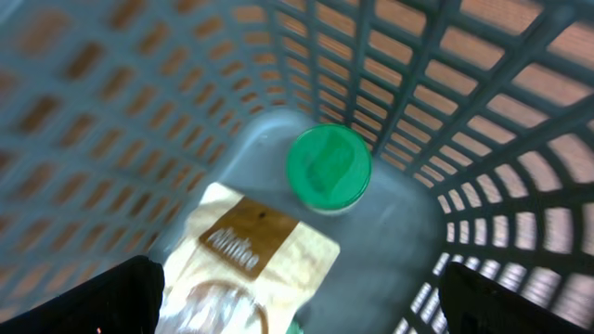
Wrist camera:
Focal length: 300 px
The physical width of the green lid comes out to 0.06 meters.
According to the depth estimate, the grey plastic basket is 0.21 meters from the camera.
